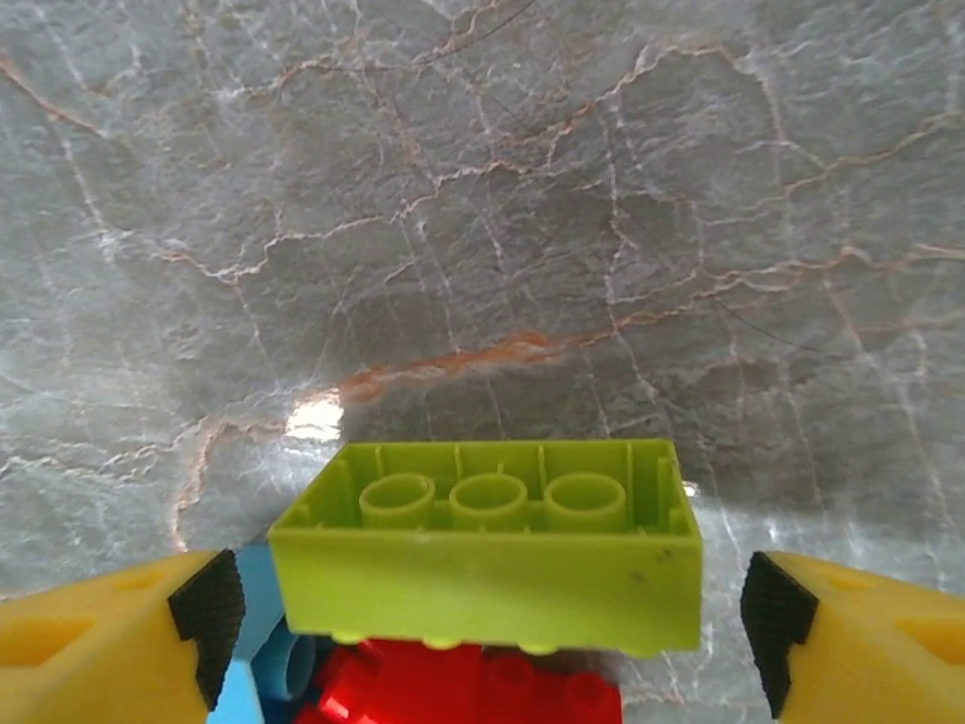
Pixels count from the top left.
Prompt: Gripper needs to face the yellow-green brick at x=490, y=551. What's the shift across and up/down, in centimeters?
Response: 0.0 centimetres left; 1.1 centimetres up

Prompt: Gripper needs to face the red brick at x=483, y=702. What's the shift across and up/down, in centimeters?
Response: 0.1 centimetres left; 3.5 centimetres down

Prompt: From this vantage point, how far off is the red brick at x=483, y=702, in centimeters?
Response: 11.1 centimetres

